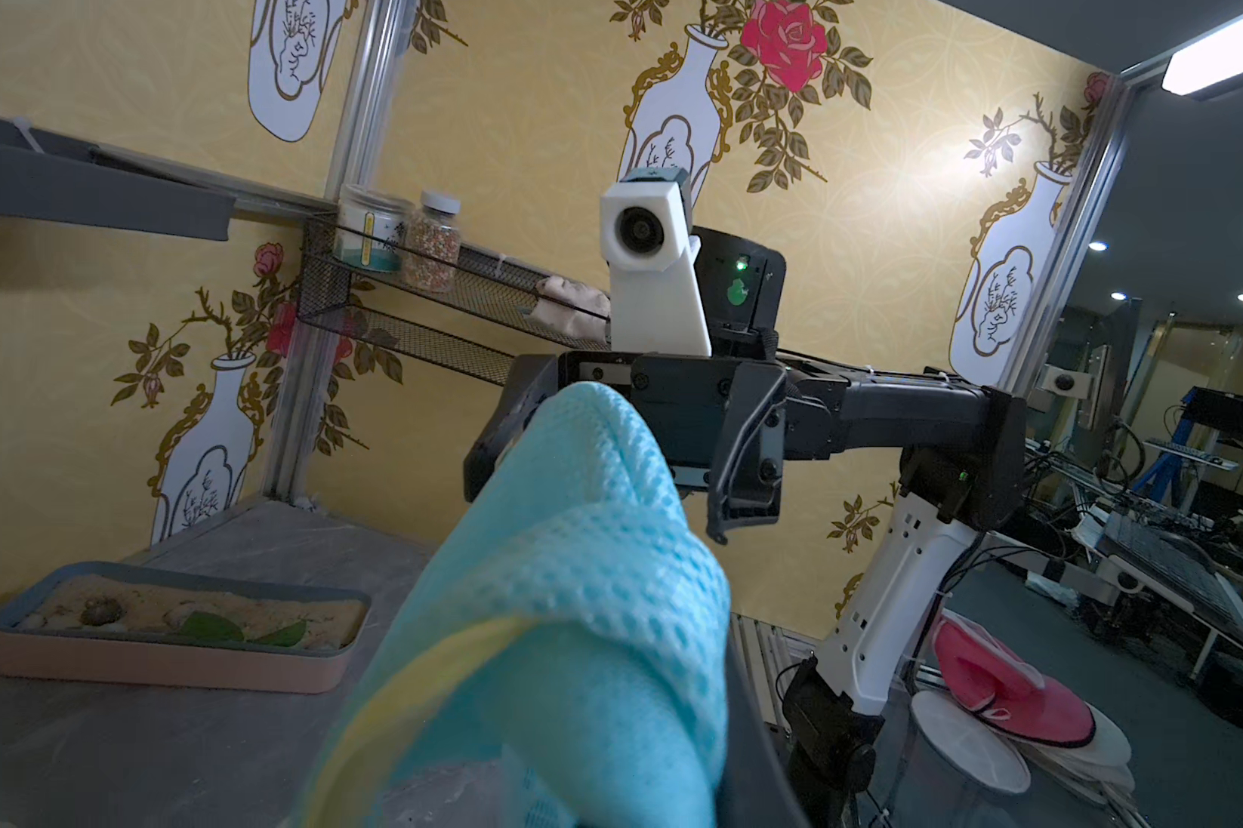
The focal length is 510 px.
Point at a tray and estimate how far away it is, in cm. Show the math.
Location: (162, 660)
Opposite edges: (177, 685), (183, 574)
Span in the image = sqrt((183 - 177)**2 + (685 - 574)**2) = 111 px
True span ~ 10.2 cm
Distance from the camera = focal length * true span / span in the image = 510 * 10.2 / 111 = 46.9 cm
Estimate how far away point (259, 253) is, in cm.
64.5
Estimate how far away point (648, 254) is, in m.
0.220
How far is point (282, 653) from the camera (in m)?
0.461
